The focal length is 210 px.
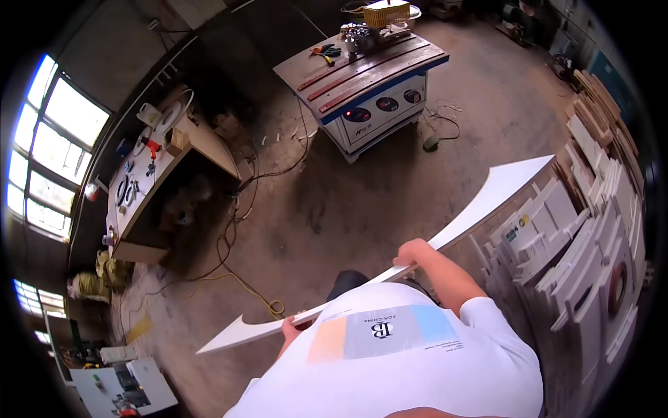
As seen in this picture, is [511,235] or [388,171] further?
[388,171]

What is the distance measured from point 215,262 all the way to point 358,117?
1.740 metres

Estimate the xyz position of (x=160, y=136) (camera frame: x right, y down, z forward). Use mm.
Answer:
(-1385, -604, 1205)

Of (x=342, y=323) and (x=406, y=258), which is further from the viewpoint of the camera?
(x=406, y=258)

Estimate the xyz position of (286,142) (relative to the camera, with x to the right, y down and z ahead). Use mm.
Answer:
(-460, -668, 1947)

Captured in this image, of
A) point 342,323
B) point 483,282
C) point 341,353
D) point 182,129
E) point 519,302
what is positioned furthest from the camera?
point 182,129

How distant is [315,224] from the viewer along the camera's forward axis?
1667 millimetres

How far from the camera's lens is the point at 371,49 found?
1065 mm

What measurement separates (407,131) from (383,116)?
1.712 feet

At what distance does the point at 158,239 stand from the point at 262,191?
58.43 inches

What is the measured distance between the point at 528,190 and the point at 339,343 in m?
1.855

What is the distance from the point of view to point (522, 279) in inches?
29.28

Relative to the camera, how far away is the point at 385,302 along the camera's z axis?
33.6 cm

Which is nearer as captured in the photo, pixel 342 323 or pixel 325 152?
pixel 342 323

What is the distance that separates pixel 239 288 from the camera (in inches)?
64.85

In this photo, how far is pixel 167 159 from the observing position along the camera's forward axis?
1215 mm

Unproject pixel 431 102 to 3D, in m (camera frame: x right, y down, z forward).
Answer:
(0.957, -1.070, 1.749)

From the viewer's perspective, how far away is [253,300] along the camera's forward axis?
1591mm

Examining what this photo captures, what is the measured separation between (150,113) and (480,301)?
247.5 centimetres

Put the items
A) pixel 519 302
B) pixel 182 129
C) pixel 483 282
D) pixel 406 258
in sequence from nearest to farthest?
pixel 406 258, pixel 519 302, pixel 483 282, pixel 182 129

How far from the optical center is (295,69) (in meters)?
1.136

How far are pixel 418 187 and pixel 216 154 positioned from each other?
1709 millimetres

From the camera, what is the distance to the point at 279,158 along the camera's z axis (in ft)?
6.284
